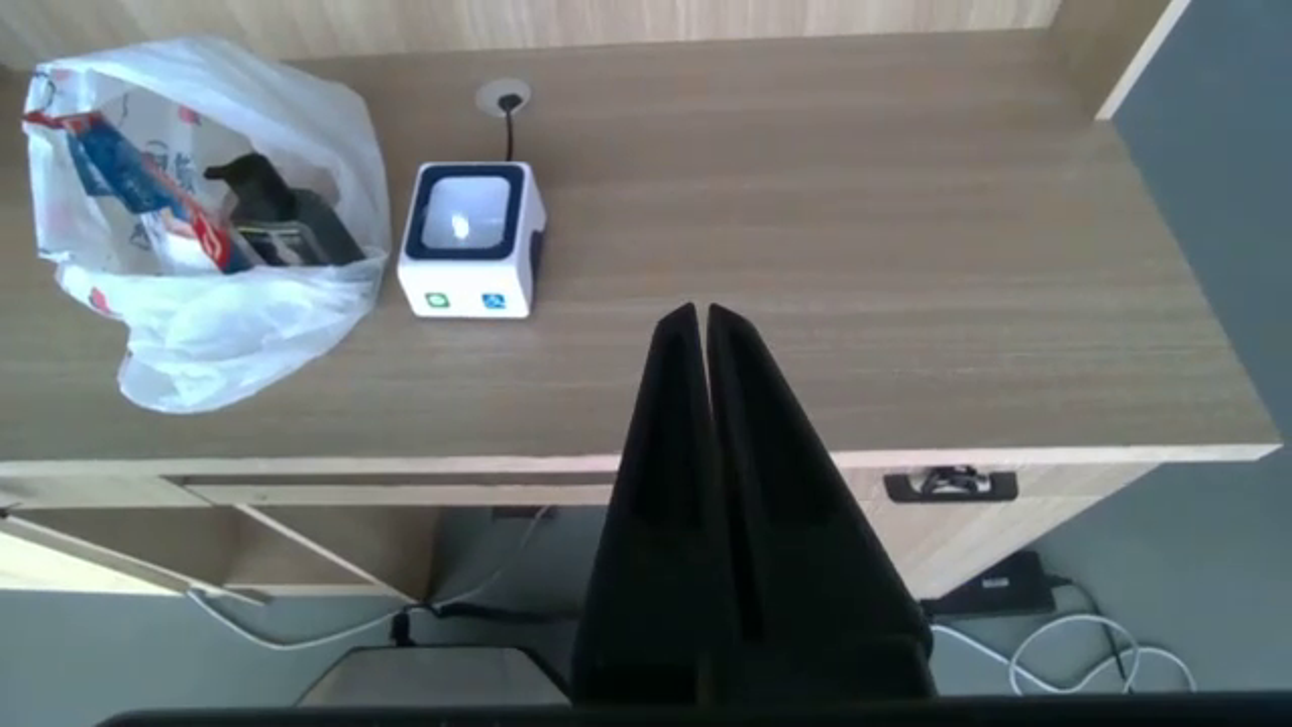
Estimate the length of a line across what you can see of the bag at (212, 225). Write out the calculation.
Real size ≈ 28.6 cm
Edge pixels: (188, 39), (236, 400)
Size in the image = √((236 - 188)² + (400 - 39)²) = 364 px
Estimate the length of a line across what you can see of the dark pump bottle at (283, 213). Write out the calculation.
Real size ≈ 6.1 cm
Edge pixels: (248, 243), (310, 191)
Size in the image = √((310 - 248)² + (243 - 191)²) = 81 px
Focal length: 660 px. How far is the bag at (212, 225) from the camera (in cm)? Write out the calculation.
Distance = focal length × real size / size in the image = 660 × 28.6 / 364 = 51.9 cm
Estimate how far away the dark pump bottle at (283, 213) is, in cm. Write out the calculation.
Distance = focal length × real size / size in the image = 660 × 6.1 / 81 = 49.7 cm
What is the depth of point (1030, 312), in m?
0.520
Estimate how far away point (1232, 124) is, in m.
1.686
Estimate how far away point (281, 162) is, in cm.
53.5
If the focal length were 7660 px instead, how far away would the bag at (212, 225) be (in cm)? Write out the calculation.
Distance = focal length × real size / size in the image = 7660 × 28.6 / 364 = 601.9 cm
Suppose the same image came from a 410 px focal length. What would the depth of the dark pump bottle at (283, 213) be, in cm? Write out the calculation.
Distance = focal length × real size / size in the image = 410 × 6.1 / 81 = 30.9 cm
